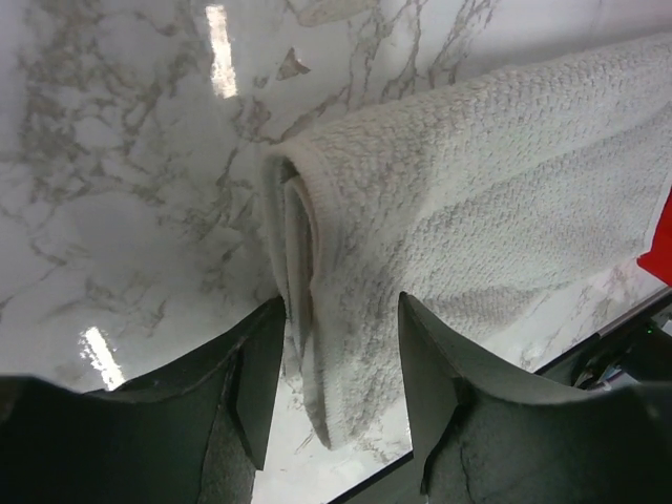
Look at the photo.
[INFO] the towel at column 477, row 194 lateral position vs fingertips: 0.051 metres right.
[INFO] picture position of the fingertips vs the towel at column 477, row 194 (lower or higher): Lower.
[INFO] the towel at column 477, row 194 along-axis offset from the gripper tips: 0.031 metres.
